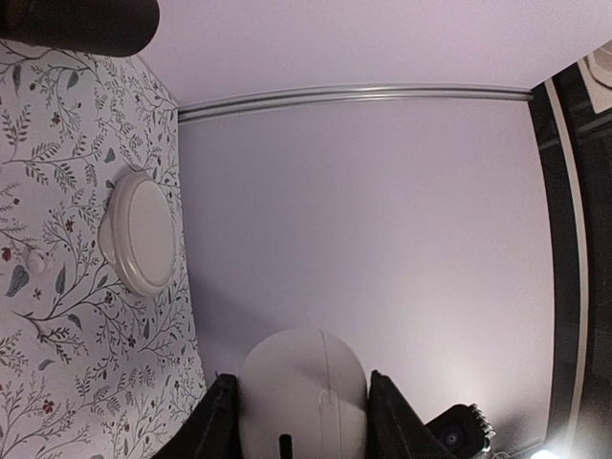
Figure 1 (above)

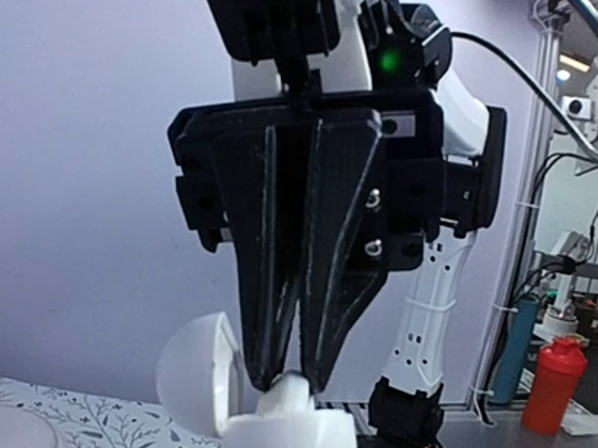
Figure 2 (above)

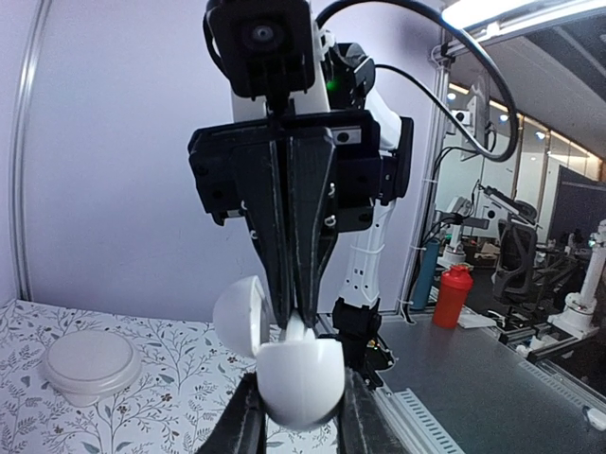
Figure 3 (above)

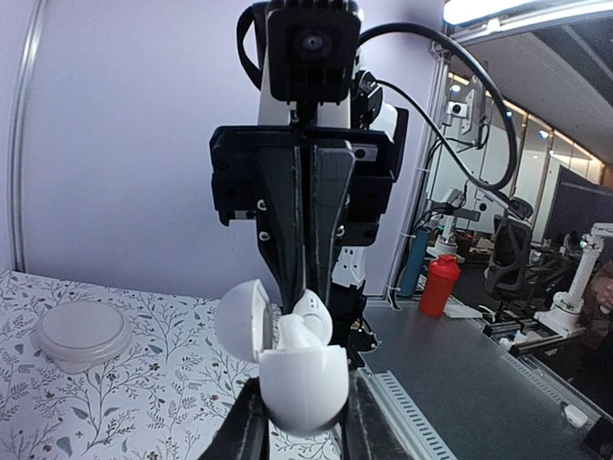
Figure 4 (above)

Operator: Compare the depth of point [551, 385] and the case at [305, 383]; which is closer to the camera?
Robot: the case at [305, 383]
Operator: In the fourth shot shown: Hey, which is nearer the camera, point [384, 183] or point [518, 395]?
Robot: point [384, 183]
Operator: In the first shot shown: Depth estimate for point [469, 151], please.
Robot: 28 inches
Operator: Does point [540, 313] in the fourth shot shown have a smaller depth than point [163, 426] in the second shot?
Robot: no
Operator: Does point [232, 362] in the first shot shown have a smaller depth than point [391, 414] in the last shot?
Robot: no
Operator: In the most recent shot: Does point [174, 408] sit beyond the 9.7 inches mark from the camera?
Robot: yes
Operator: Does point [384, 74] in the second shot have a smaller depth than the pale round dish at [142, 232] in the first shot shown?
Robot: yes
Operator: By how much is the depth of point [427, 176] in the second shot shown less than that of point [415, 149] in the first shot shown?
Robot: 21 inches
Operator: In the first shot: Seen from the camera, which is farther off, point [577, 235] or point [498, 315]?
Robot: point [577, 235]
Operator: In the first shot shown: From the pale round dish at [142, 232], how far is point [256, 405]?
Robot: 15 inches
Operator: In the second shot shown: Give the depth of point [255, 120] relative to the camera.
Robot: 7 inches
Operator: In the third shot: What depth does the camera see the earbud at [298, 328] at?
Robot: 4 inches
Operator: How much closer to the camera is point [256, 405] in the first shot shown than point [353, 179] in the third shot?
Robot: 4 inches
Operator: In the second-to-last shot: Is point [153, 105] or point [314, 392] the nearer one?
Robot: point [314, 392]
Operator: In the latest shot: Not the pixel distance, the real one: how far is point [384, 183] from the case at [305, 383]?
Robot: 5 inches
